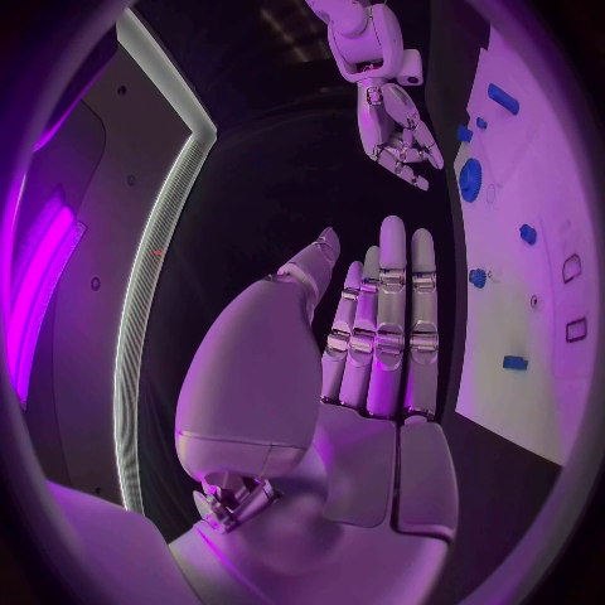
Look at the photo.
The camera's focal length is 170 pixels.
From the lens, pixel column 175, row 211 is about 109.4 centimeters away.
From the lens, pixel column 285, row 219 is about 65.3 centimeters away.
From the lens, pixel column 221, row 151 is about 116.1 centimeters away.
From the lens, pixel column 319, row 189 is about 62.4 centimeters away.
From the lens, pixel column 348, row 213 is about 54.8 centimeters away.
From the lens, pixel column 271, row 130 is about 91.0 centimeters away.
